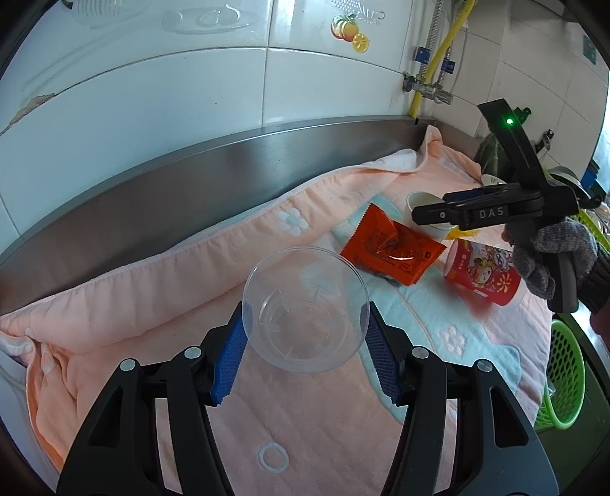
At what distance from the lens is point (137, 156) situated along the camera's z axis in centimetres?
17.8

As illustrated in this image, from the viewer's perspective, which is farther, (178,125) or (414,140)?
(414,140)

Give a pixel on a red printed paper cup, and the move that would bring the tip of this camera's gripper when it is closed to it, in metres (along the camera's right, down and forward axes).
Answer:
(483,273), offset (0.223, -0.001, 0.105)

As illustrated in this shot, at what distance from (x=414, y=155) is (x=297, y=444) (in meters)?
0.587

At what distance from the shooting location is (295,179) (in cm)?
33.3

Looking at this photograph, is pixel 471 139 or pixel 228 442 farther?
pixel 471 139

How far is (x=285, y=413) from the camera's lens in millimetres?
159

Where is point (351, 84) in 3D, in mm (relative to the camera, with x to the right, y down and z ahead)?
(74, -269, 319)

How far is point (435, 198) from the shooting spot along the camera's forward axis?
10.57 inches

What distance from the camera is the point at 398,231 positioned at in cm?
23.9

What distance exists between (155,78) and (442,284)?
40.7 centimetres

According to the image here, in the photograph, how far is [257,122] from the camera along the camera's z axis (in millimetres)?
259

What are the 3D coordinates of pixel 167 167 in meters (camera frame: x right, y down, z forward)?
(-0.136, -0.077, 0.192)

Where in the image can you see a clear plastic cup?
(305,309)

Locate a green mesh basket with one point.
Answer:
(564, 374)

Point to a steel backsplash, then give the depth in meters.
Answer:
(191, 183), 0.222 meters

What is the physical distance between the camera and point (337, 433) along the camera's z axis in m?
0.149

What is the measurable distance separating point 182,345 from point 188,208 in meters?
0.145

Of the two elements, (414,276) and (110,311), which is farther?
(414,276)

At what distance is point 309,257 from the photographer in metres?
0.137

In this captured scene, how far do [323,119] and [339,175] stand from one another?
0.095 metres
